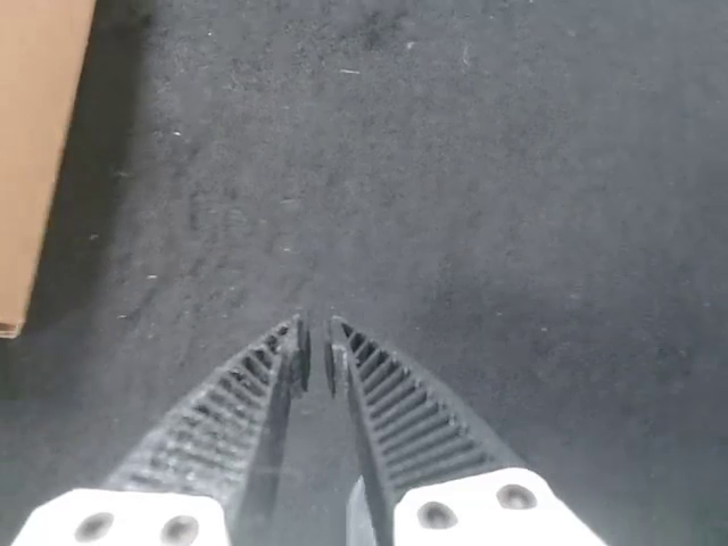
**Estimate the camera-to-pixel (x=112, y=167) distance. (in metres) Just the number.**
0.196

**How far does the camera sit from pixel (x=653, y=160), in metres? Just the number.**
0.179

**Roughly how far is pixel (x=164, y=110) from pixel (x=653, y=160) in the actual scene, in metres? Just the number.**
0.179

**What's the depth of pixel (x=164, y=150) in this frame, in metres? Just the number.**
0.195

